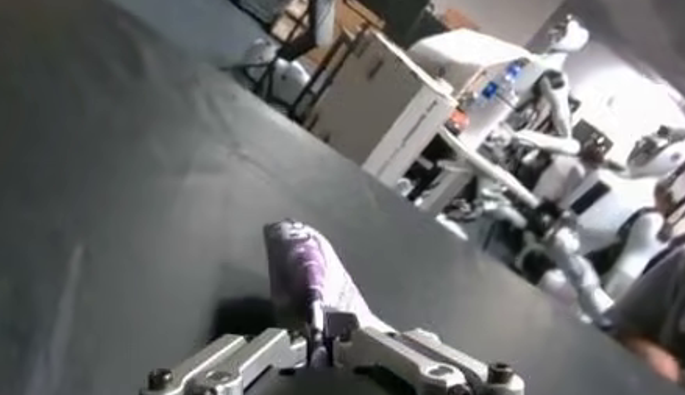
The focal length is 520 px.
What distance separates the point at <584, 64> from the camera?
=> 675.1 centimeters
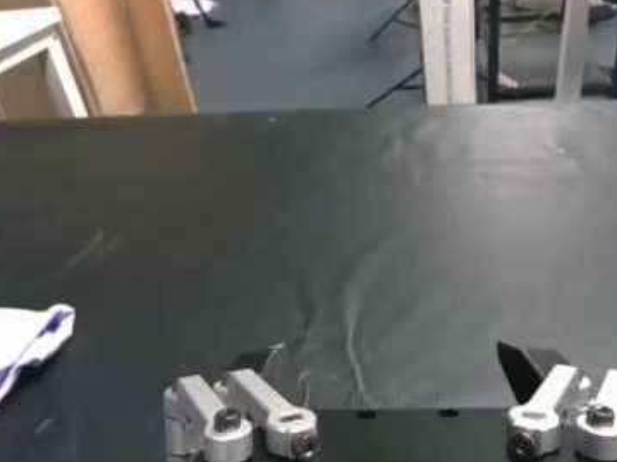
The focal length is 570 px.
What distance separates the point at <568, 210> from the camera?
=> 39.5 centimeters
